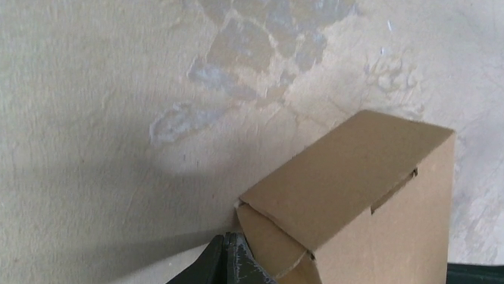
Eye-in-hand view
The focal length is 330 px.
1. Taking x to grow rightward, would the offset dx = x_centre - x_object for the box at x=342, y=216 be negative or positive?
Negative.
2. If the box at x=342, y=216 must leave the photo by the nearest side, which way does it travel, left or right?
Right.
